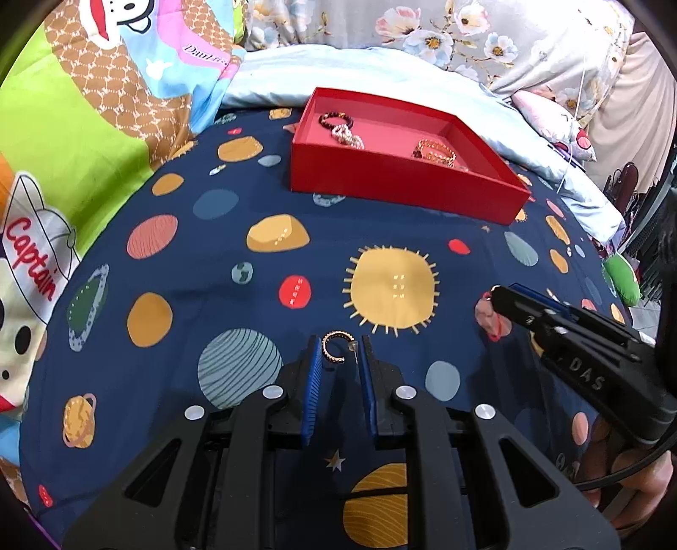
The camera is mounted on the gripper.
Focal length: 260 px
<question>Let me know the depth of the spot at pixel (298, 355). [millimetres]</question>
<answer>135</answer>
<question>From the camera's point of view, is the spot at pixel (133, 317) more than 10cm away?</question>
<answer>yes</answer>
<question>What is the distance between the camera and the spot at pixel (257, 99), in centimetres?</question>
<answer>33.6</answer>
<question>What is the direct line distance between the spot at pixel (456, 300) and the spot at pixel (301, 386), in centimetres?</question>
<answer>13.4</answer>
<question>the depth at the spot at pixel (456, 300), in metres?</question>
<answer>0.174</answer>
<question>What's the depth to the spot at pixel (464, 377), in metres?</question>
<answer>0.138</answer>
